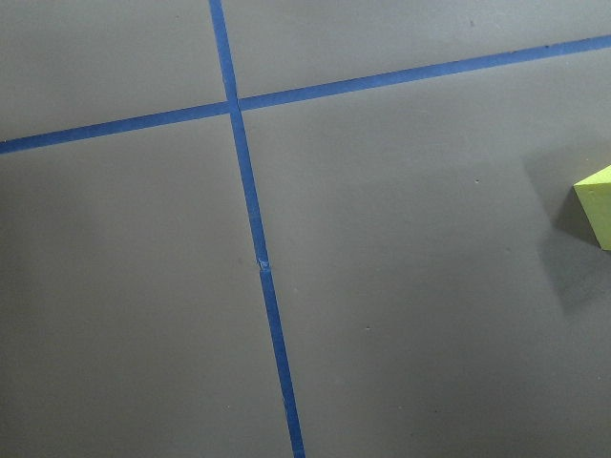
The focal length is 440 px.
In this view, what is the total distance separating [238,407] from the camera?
0.383 meters

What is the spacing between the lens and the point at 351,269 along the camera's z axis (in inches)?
14.96

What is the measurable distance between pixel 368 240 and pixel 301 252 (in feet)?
0.193

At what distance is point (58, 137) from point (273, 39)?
7.73 inches

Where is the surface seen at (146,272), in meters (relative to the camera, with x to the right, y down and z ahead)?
(-0.135, 0.035, 0.376)

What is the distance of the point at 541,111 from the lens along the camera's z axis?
375 mm

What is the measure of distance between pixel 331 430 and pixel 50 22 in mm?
418

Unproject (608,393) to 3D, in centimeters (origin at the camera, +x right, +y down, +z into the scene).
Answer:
(26.8, 14.4, 39.0)

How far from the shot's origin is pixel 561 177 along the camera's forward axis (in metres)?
0.379

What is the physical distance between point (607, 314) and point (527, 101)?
0.199 metres

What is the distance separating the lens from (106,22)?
0.363m

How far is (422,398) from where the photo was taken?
1.270 ft

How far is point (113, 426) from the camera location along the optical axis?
382 millimetres

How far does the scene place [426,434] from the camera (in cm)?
38.9

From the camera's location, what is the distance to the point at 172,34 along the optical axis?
0.365m

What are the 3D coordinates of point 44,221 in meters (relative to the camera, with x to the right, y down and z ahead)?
(-0.219, -0.008, 0.372)

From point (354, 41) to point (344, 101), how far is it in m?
0.050

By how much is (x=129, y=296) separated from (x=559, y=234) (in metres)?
0.373
